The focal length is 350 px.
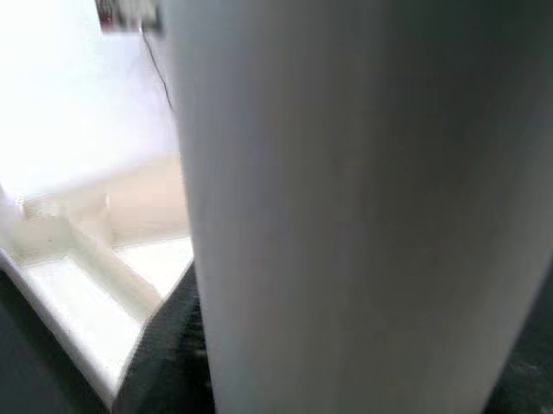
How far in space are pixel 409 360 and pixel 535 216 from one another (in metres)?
0.03

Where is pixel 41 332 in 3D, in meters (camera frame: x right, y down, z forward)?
(-0.140, 0.077, 0.204)

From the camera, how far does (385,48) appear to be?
3.9cm

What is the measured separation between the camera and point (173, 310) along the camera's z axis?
0.07 meters

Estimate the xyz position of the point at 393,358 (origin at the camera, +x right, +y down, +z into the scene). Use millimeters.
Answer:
(18, 25, 57)

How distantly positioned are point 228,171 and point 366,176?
1.9cm

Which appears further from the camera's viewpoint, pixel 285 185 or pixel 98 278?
pixel 98 278

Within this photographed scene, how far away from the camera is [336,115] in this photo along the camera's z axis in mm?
42

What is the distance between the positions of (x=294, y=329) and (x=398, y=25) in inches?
1.75

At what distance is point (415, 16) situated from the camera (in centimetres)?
3.8

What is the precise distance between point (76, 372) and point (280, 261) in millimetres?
191

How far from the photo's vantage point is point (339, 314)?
0.174 feet

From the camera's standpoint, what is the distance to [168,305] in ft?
0.22

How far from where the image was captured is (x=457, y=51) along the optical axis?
0.128ft

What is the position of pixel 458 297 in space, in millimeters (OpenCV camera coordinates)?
(27, 15, 53)

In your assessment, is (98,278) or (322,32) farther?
(98,278)

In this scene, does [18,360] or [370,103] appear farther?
[18,360]

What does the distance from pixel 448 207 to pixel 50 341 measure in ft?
0.76

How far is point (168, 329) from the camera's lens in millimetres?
64

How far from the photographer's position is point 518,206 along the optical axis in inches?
1.92
